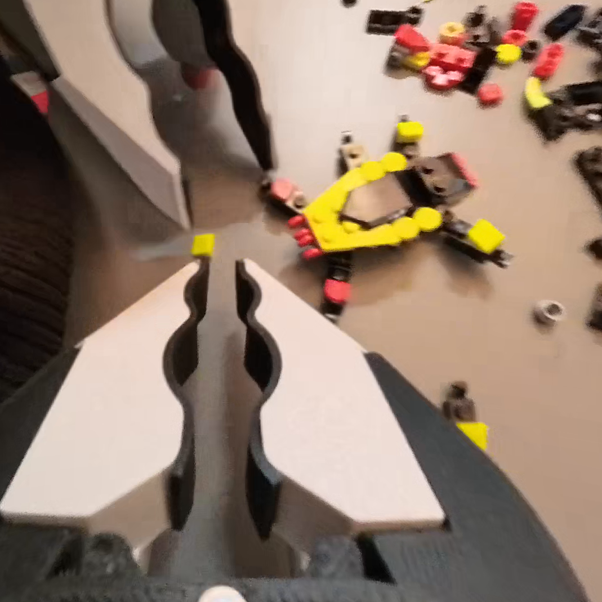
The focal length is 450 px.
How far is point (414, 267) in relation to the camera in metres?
0.18

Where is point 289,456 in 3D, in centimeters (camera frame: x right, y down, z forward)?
(-0.3, 2.5, 7.3)

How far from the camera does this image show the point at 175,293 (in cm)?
10.8

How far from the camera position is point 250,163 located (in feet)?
0.62

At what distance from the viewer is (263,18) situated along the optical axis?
210mm

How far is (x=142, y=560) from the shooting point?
5.39 inches

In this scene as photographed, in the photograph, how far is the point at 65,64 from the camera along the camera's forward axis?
0.12 m

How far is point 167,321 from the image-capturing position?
0.10m

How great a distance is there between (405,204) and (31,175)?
132mm

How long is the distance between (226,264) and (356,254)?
50 millimetres

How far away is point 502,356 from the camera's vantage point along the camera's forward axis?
0.563ft

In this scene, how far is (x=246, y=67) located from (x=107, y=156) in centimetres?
7.7

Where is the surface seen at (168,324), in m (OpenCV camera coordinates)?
(-0.030, 0.005, 0.098)

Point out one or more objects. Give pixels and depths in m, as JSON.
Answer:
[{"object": "small yellow square tile", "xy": [203, 245], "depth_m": 0.174}, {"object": "model", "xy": [380, 207], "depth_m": 0.160}]
